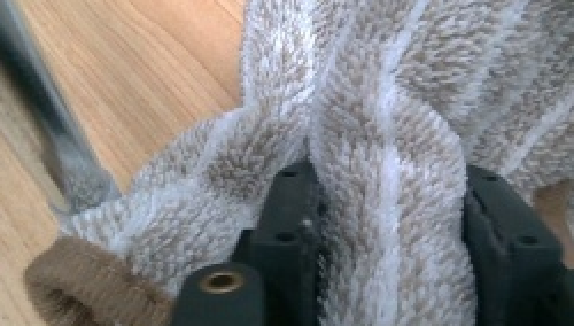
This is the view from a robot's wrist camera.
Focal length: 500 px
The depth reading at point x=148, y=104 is 141 millimeters.
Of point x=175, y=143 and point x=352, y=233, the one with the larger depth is point x=175, y=143.
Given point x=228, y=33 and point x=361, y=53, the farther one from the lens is point x=228, y=33.
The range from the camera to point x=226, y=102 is 141 millimeters.
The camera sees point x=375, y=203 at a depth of 87 millimeters.
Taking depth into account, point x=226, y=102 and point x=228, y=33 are 28 millimeters apart.
